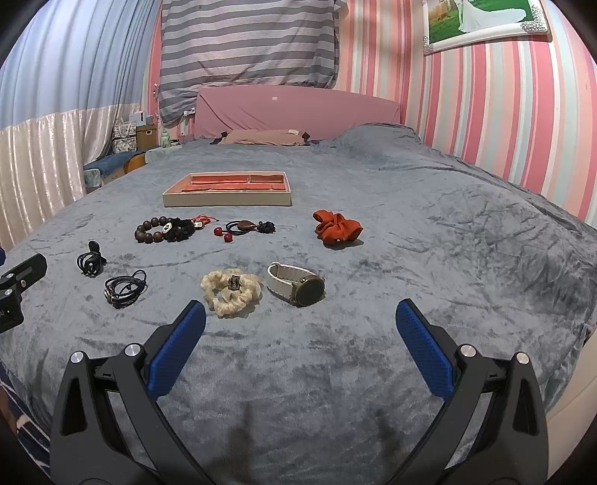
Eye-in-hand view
Give me the direct distance from the spot at (x=203, y=130) to the spot at (x=392, y=78). I need it in cm. Round it. Tell me briefly.
Answer: Estimated: 200 centimeters.
how far is it the spot at (x=388, y=118) to the spot at (x=121, y=193)
I need it in cm. Round it. Answer in a sentence.
Answer: It's about 225 centimeters.
From the camera's viewpoint, is the spot at (x=121, y=193) closer in than the spot at (x=253, y=307)? Reply YES or NO.
Answer: NO
I'd like the distance from the camera to the spot at (x=454, y=136). I need it in cm. Round it. Tell me briefly.
Answer: Close to 123 centimeters.
Checking: how far is the spot at (x=388, y=118) from my camera right now? I need it in cm. Round it. Answer in a sentence.
Answer: It's roughly 194 centimeters from the lens.
